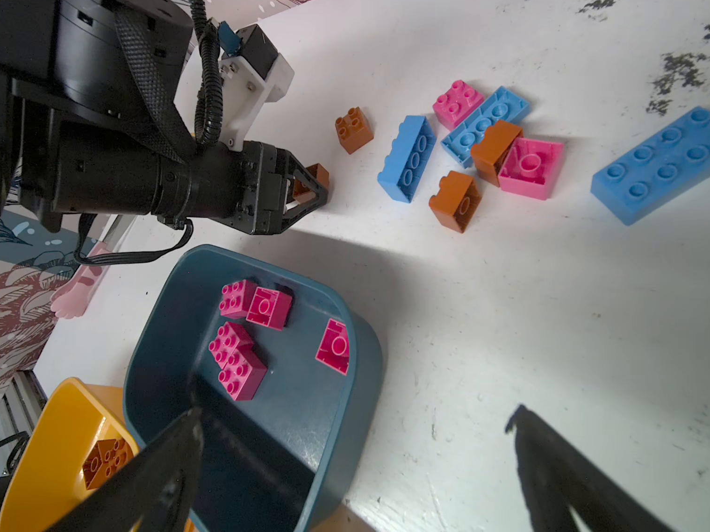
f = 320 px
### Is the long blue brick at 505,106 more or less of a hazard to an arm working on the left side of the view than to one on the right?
Less.

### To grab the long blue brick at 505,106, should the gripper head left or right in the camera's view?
Right.

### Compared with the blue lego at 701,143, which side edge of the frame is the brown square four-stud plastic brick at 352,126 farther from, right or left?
Right.

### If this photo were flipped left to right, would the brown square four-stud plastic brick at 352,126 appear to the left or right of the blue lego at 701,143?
Right.

